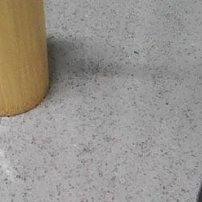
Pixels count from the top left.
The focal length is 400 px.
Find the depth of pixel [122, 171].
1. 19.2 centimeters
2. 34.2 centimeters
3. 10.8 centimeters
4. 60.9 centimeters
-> 2.
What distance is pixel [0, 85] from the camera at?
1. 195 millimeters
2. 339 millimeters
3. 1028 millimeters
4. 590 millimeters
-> 2.
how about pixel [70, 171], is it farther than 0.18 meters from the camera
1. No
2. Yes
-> 2.
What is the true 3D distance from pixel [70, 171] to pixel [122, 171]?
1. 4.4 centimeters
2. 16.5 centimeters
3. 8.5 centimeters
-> 1.
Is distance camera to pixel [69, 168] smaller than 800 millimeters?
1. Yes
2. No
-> 1.
